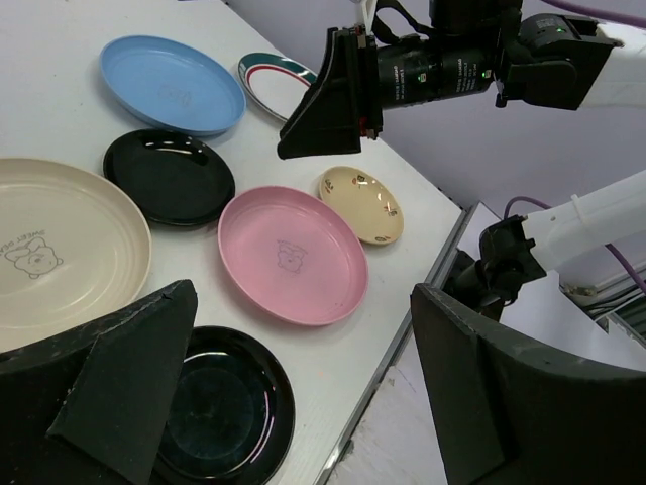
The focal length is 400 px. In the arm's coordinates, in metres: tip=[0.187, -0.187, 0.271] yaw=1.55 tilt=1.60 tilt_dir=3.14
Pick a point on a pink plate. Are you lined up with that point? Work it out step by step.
Pink plate: at (293, 255)
Spot straight below the gripper: (166, 450)
Offset right in the image: about 0.099 m
Offset up in the image: about 0.240 m
Image right, in the arm's axes = (cos(yaw), sin(yaw)) = (cos(1.55), sin(1.55)) = (0.021, 1.000)
Image up, in the arm's axes = (-sin(yaw), cos(yaw)) = (-1.000, 0.021)
Move = offset right * image right + offset up * image up = 0.099 * (0.021, 1.000) + 0.240 * (-1.000, 0.021) = (-0.238, 0.104) m
New position = tip + move = (0.187, -0.187) + (-0.238, 0.104) = (-0.051, -0.083) m
Distance to move = sqrt((-0.238)^2 + 0.104^2) = 0.260 m
Lined up (within 0.02 m)? 0.260 >= 0.02, so no
